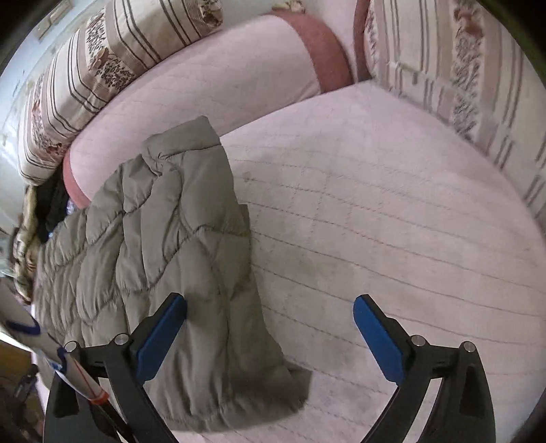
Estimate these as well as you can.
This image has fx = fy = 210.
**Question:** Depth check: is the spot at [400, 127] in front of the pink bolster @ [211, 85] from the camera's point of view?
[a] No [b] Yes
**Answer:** b

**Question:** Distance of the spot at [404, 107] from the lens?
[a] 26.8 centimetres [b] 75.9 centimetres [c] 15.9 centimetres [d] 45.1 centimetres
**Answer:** a

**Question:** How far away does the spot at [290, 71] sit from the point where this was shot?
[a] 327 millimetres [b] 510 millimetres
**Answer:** a

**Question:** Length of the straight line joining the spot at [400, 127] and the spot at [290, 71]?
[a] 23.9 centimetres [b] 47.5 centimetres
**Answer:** a

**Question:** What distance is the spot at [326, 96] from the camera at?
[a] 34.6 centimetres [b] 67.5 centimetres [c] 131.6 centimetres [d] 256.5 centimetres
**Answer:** a

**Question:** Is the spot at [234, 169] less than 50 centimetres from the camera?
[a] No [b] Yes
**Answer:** b

